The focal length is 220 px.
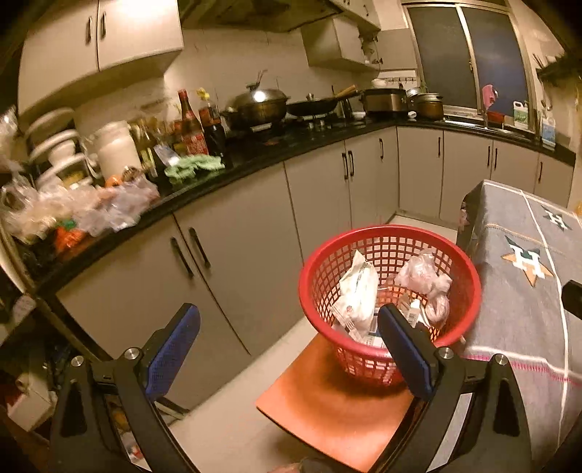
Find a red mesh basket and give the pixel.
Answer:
(389, 295)

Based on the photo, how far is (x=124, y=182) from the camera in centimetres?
40.5

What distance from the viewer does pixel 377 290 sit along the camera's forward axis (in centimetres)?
27.4

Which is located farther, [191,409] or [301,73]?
[301,73]

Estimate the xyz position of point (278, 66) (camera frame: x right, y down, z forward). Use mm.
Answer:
(-71, -1131, 1109)

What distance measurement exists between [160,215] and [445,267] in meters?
0.564

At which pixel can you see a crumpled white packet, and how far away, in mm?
[358, 291], 272 mm

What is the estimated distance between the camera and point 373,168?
1.169 meters

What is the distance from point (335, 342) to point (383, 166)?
53.63 inches

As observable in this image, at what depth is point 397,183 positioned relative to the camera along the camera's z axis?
1514 mm

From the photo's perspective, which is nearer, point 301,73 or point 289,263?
point 289,263

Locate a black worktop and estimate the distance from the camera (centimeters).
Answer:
(255, 160), 61.6 centimeters

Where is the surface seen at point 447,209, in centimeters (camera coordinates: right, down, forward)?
(116.8, -23.8, 133.1)

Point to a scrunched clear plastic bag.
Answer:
(424,278)

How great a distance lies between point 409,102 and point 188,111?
179.7cm

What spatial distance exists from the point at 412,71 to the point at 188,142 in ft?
6.399

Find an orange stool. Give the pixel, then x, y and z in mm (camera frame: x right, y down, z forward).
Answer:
[327,408], at (55, 235, 250)

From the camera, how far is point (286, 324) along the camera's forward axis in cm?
96.4

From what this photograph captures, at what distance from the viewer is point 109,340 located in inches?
16.32

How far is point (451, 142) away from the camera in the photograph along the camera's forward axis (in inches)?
42.34

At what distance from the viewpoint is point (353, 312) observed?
232mm
